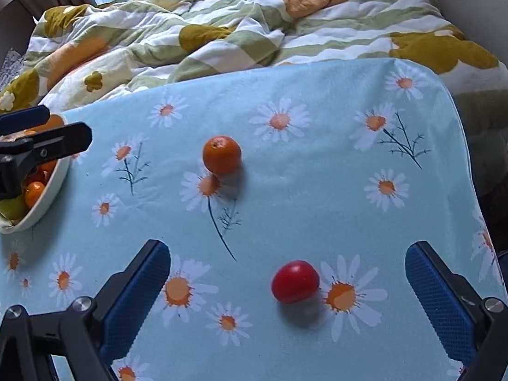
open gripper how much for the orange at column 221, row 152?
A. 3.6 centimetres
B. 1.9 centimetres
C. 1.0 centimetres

A.

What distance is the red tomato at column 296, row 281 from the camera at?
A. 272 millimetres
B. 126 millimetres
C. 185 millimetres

C.

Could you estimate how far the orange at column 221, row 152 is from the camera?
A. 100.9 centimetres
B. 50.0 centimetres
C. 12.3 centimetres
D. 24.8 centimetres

D.

